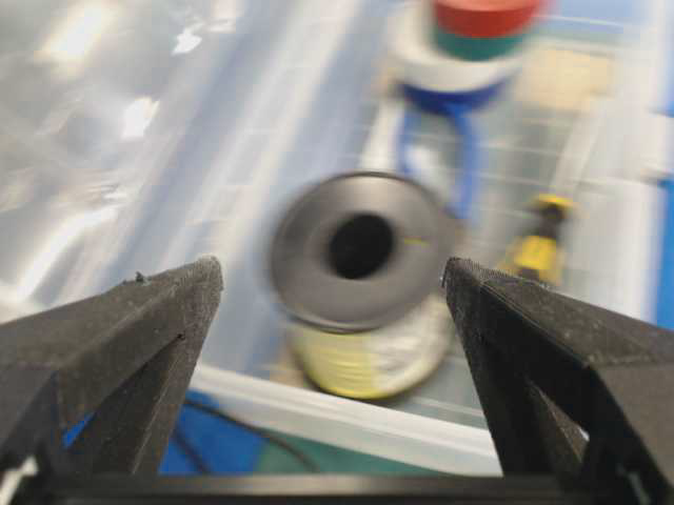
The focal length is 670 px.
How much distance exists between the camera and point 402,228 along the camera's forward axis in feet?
0.92

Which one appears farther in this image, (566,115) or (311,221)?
(566,115)

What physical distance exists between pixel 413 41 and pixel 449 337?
185mm

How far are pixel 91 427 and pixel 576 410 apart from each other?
0.09 m

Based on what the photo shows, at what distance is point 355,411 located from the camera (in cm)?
26.3

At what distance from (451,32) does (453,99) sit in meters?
0.04

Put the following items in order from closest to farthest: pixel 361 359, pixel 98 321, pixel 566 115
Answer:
pixel 98 321 → pixel 361 359 → pixel 566 115

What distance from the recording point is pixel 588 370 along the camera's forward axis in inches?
3.60

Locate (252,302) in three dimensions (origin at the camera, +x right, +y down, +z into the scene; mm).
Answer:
(-39, 29, 358)

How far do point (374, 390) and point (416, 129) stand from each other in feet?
0.61

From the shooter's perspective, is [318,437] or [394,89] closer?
[318,437]

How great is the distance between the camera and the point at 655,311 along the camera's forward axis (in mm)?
345

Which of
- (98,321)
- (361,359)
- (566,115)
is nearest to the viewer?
(98,321)

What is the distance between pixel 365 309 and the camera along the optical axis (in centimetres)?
26.1

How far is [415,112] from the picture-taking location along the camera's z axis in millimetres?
435

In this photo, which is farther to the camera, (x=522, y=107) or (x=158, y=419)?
(x=522, y=107)

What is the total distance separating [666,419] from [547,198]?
0.952 feet

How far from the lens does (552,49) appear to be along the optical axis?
0.45 meters

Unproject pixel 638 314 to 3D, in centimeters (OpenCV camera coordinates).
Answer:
(12.3, 2.6, 26.3)

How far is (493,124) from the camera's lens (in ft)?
1.39

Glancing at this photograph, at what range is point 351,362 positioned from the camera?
290 millimetres

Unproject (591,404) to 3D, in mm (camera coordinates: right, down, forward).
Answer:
(36, 21, 90)

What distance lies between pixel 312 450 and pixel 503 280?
0.688 feet
